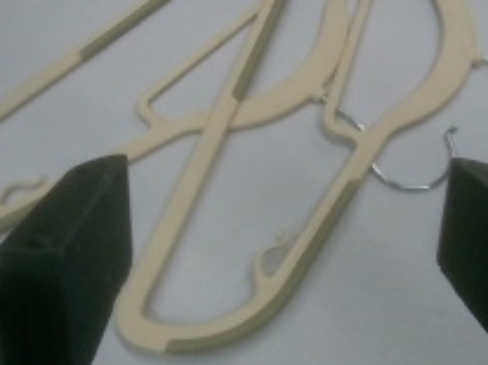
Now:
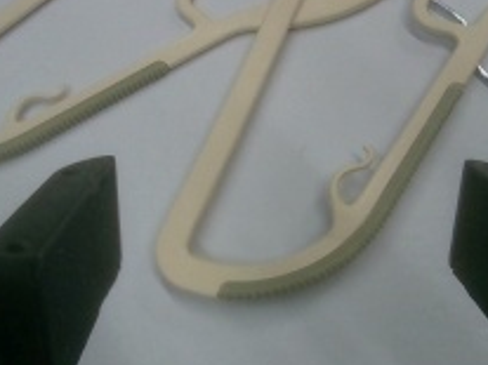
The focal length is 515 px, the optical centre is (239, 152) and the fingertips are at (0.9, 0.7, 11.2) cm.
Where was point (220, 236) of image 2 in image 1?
[167, 303]
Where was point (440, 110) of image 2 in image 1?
[342, 200]
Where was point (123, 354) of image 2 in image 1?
out of view
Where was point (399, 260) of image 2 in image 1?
[307, 321]
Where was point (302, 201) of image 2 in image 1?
[232, 273]
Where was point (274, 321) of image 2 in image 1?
out of view
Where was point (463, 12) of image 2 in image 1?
[362, 120]
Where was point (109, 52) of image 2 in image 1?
[80, 147]
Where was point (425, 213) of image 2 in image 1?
[328, 282]
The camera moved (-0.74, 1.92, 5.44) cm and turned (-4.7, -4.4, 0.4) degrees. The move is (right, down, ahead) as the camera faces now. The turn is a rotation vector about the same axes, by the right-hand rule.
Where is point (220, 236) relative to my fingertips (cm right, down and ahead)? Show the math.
In image 1: (167, 303)
Lens distortion: small
Without the rotation = (167, 303) rotated by (4.7, 4.4, -0.4) degrees = (209, 257)
Disparity in y = 257 - 236 = 21 px
Pixels from centre = 257 - 152 = 105 px
Depth = (focal length · move down - pixels from centre · move ahead) / disparity = (515 · 1.92 - 105 · 5.44) / 21 = (988.8 - 571.2) / 21 = 417.6 / 21 = 19.9 cm
Right of the camera = (x - centre x) · depth / focal length = (220 - 239) · 19.9 / 515 = -0.7 cm
Down from the camera = (y - centre y) · depth / focal length = (236 - 152) · 19.9 / 515 = 3.2 cm
From the fingertips = (right, down, depth) - fingertips = (-0.7, 3.2, 19.9) - (0.9, 0.7, 11.2) = (-1.6, 2.5, 8.7) cm
Would the fingertips close on that exact spot? no
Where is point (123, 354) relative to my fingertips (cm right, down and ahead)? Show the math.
In image 1: out of view, so can't triangulate
Depth ≈ 17.7 cm
Right of the camera = (x - centre x) · depth / focal length = (123 - 239) · 17.7 / 515 = -4.0 cm
Down from the camera = (y - centre y) · depth / focal length = (354 - 152) · 17.7 / 515 = 6.9 cm
From the fingertips = (right, down, depth) - fingertips = (-4.0, 6.9, 17.7) - (0.9, 0.7, 11.2) = (-4.9, 6.2, 6.5) cm
Would the fingertips close on that exact spot? no
